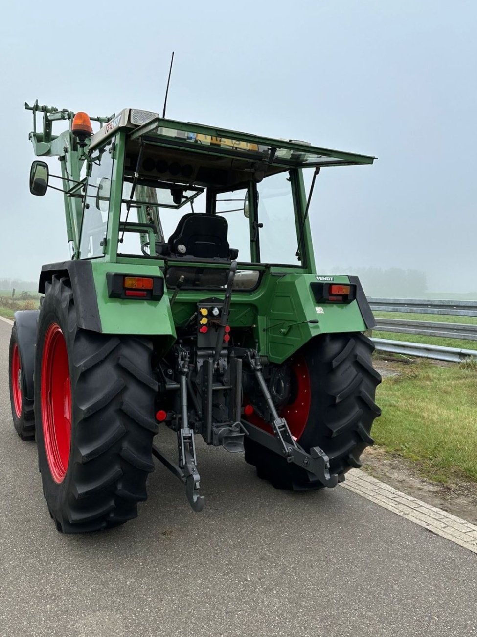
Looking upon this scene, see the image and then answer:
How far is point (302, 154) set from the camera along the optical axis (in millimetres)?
3857

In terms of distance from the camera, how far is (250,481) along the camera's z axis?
13.6ft

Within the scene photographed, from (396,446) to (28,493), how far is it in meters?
3.15

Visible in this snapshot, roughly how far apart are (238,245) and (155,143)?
3.96ft

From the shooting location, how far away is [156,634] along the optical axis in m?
2.32

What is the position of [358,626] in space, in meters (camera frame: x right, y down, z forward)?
(0.54, 1.39, 2.41)

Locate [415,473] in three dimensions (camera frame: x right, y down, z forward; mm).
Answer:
(1427, 1249, 4363)

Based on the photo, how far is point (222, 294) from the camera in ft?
12.7

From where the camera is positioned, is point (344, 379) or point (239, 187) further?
point (239, 187)

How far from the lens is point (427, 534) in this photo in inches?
130

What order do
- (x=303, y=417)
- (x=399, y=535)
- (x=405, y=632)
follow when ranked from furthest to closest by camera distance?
1. (x=303, y=417)
2. (x=399, y=535)
3. (x=405, y=632)

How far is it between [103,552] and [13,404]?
299cm

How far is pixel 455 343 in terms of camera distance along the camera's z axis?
462 inches

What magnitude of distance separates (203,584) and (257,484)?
143 cm

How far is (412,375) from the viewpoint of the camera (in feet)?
25.9

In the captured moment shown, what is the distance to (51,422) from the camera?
3.84 m

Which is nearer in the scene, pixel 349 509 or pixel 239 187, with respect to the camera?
pixel 349 509

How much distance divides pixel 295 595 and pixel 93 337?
5.55ft

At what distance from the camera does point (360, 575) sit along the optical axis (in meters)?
2.81

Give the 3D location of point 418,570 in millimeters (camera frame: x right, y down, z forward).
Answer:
(965, 1350, 2880)

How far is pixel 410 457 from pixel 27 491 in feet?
10.2

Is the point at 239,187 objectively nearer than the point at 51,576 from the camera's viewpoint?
No

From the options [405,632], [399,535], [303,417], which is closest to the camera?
[405,632]
